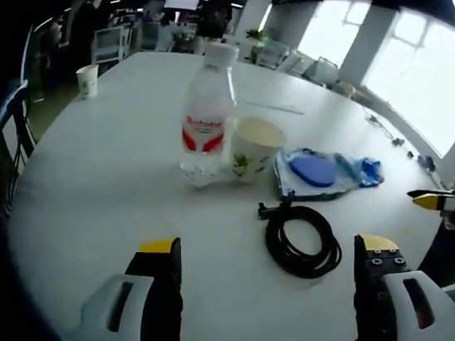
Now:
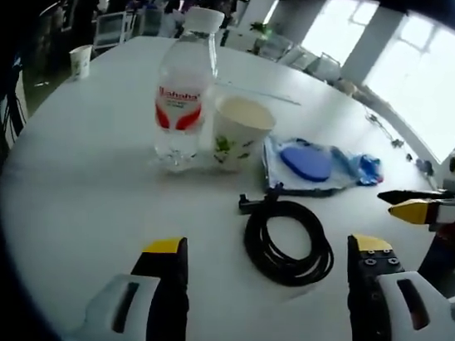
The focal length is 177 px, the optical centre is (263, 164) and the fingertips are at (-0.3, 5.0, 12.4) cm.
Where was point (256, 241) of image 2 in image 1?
[276, 242]
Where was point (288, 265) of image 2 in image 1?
[304, 260]
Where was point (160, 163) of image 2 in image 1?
[186, 179]
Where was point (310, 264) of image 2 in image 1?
[322, 258]
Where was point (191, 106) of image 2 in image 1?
[215, 132]
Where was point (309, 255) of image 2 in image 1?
[321, 251]
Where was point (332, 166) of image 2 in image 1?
[336, 171]
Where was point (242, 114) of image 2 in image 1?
[256, 133]
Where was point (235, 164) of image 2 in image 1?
[252, 177]
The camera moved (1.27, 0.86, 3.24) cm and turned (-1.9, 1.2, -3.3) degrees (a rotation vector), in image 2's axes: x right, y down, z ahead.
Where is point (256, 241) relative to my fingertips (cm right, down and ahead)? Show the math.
In image 1: (276, 242)
Lens distortion: small
Without the rotation = (276, 242) rotated by (1.9, -1.2, 3.3) degrees = (268, 236)
Parallax in x = 268 - 256 = 12 px
Pixels from centre = 268 - 263 = 5 px
Depth = (focal length · move right - pixels from centre · move ahead) / parallax = (177 · 1.27 - 5 · 3.24) / 12 = (224.79 - 16.2) / 12 = 208.59 / 12 = 17.4 cm
Right of the camera ≈ -0.7 cm
Down from the camera ≈ 8.1 cm
From the fingertips = (right, down, depth) - fingertips = (-0.7, 8.1, 17.4) - (-0.3, 5.0, 12.4) = (-0.4, 3.1, 5.0) cm
Between the fingers? no
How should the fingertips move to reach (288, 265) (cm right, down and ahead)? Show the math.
In image 1: (304, 260)
Lens distortion: too large to triangulate
Estimated depth ≈ 15.9 cm
Right of the camera ≈ 2.6 cm
Down from the camera ≈ 10.3 cm
From the fingertips = (right, down, depth) - fingertips = (2.6, 10.3, 15.9) - (-0.3, 5.0, 12.4) = (2.9, 5.3, 3.5) cm
Between the fingers? no
